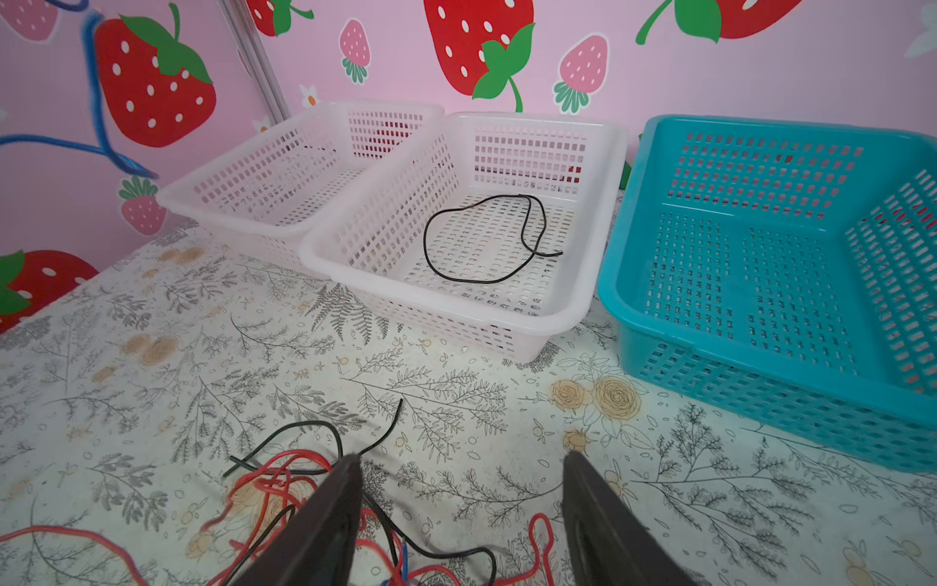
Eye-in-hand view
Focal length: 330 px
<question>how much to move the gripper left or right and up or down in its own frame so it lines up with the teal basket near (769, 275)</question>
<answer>right by 33.5 centimetres, then down by 6.3 centimetres</answer>
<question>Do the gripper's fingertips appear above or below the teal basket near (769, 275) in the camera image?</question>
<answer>below</answer>
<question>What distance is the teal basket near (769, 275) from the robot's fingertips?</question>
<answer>roughly 43.4 centimetres</answer>
